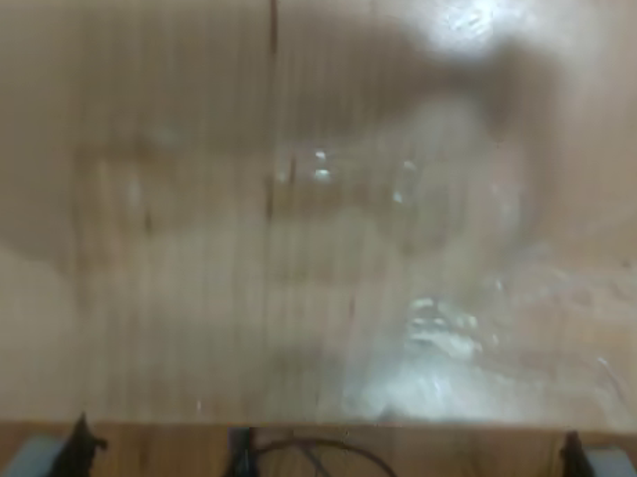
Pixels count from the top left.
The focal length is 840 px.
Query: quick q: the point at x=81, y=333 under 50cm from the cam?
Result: Yes
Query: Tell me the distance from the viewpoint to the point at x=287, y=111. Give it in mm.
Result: Roughly 186mm
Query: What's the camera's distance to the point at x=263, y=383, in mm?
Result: Roughly 201mm
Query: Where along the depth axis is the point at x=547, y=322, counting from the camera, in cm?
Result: Roughly 20.1cm
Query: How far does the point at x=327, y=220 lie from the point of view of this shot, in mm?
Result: Roughly 192mm
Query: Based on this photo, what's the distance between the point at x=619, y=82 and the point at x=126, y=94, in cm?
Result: Roughly 10.9cm
